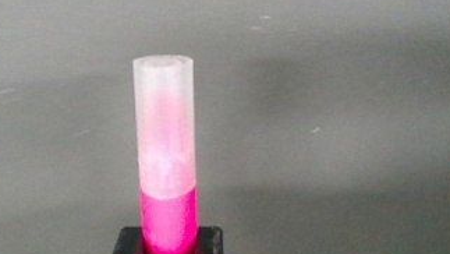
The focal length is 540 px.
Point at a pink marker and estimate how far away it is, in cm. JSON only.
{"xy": [163, 78], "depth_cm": 12.9}
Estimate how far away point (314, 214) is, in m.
0.217
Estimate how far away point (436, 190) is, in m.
0.216
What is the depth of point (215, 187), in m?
0.214
